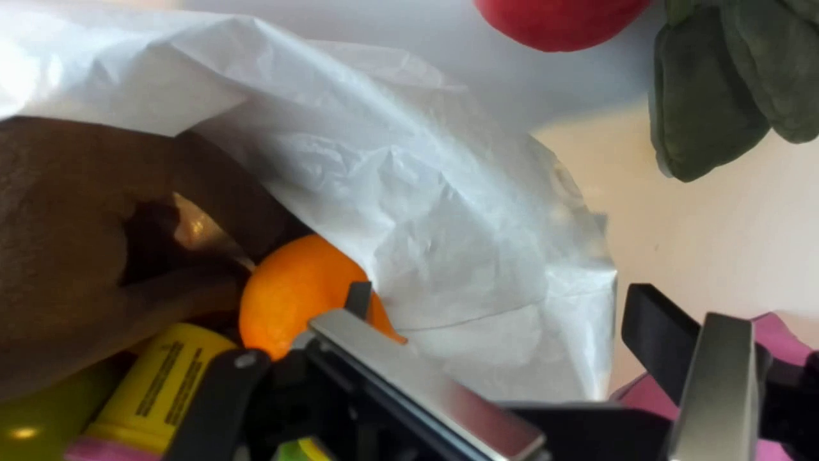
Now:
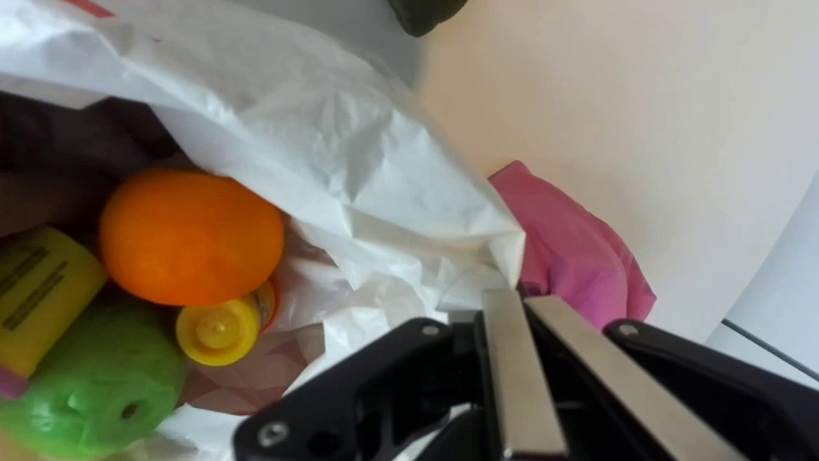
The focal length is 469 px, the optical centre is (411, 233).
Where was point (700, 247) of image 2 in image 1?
out of view
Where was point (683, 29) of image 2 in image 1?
out of view
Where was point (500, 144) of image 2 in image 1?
[752, 291]
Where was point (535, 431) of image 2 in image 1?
on the gripper
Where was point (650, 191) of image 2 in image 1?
out of view
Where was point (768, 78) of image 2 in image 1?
out of view
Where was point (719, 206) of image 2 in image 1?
out of view
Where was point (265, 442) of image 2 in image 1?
on the gripper
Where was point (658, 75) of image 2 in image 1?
out of view
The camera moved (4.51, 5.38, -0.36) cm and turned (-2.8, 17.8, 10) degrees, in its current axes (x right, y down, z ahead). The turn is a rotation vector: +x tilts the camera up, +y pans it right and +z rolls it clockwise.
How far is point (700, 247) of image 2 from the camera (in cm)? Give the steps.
Same point in image 1: out of view, so can't triangulate
Estimated depth ≈ 48.3 cm
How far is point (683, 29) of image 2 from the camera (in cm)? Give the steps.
Same point in image 1: out of view, so can't triangulate
Estimated depth ≈ 34.6 cm
